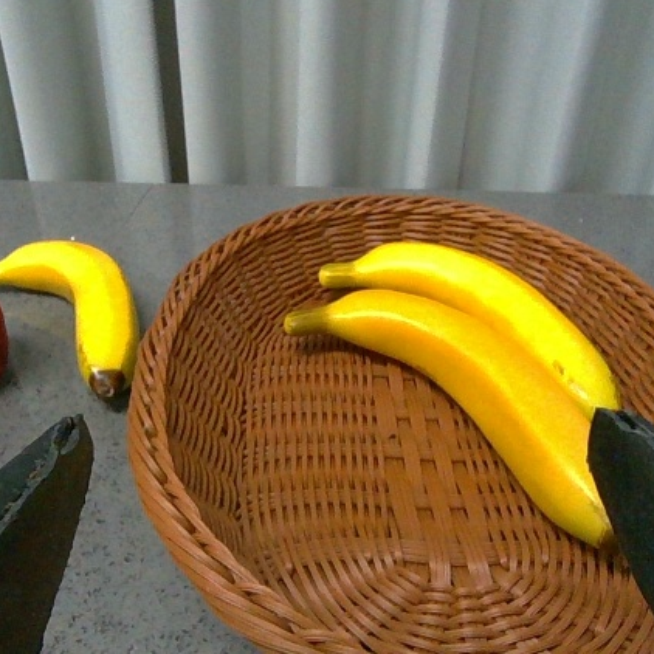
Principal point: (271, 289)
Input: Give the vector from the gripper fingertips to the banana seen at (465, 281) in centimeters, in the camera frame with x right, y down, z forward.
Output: (10.7, -2.7, 26.6)
